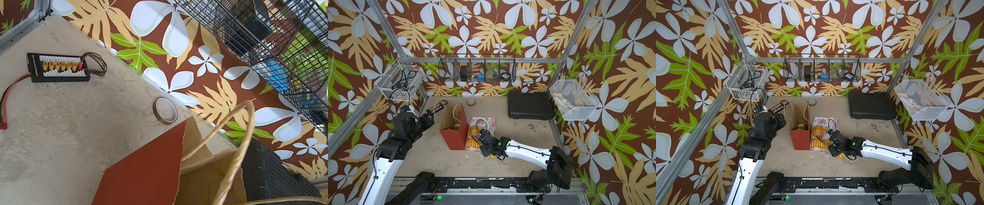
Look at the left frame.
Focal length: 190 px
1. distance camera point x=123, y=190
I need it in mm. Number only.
260
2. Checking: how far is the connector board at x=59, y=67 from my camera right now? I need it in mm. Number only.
447
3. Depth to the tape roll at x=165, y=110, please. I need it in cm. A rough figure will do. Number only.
62
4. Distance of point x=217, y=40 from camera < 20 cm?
no
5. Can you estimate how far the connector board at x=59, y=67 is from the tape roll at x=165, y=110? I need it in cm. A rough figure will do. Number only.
33
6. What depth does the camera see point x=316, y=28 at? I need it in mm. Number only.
473
